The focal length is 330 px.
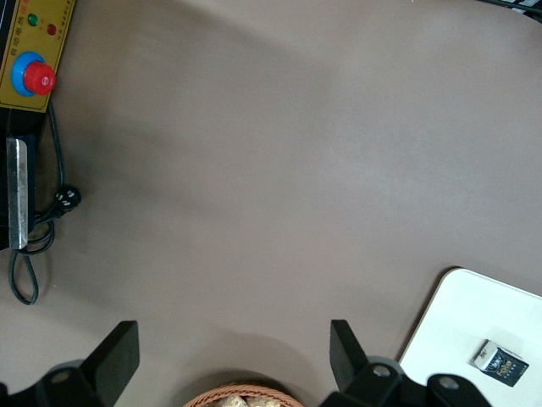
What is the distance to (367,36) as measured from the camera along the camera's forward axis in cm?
46.3

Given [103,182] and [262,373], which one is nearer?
[103,182]

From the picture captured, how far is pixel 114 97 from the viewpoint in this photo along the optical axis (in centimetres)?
49.0

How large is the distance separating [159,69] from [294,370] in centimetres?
53.0

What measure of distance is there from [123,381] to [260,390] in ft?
1.546

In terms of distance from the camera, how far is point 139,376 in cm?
60.5

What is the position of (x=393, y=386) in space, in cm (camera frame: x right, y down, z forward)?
(3.3, 4.9, 9.0)

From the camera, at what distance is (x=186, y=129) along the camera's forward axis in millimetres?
495

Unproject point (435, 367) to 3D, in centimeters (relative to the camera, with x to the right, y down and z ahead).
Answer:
(27.7, 27.3, 55.8)

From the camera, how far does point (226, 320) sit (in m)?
0.550

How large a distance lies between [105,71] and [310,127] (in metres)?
0.315

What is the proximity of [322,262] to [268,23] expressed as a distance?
0.364m

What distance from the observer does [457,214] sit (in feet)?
1.646

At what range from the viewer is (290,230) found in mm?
518

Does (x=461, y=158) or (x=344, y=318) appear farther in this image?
(x=344, y=318)

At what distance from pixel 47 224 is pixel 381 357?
59.4 cm

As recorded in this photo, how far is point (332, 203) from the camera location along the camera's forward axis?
0.508 metres

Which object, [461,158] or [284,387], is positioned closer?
[461,158]

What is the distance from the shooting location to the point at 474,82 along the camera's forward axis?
469 mm

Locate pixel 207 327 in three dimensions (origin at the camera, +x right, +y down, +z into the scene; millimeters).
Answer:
(-111, 202, 554)

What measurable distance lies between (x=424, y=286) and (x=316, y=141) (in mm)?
288
